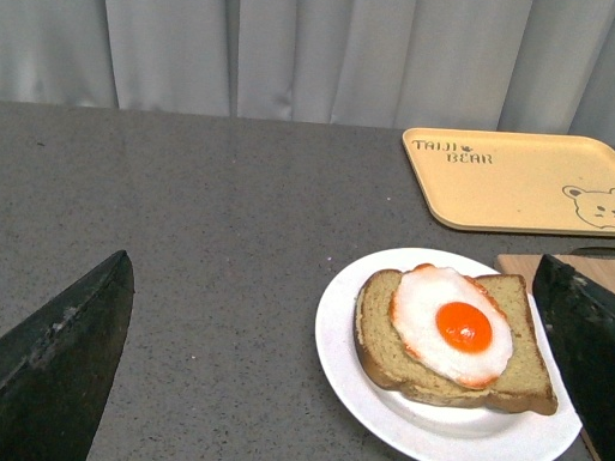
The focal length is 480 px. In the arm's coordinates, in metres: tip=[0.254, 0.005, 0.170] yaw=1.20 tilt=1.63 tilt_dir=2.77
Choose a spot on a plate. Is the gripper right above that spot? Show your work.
Plate: pixel (426, 431)
Where the gripper would land: below the image
Gap right in the image ≈ 0.092 m
Gap up in the image ≈ 0.126 m
Image right, in the arm's axes = (cos(yaw), sin(yaw)) = (cos(1.20), sin(1.20)) = (0.362, 0.932)
Image up, in the arm's axes = (-sin(yaw), cos(yaw)) = (-0.932, 0.362)
Move = gap right × image right + gap up × image up = 0.092 × (0.362, 0.932) + 0.126 × (-0.932, 0.362) = (-0.084, 0.131) m
Goal = tip + move = (0.254, 0.005) + (-0.084, 0.131) = (0.170, 0.136) m
Distance to move = √((-0.084)² + 0.131²) = 0.156 m
Lined up (within 0.02 m)? 0.156 ≥ 0.02, so no
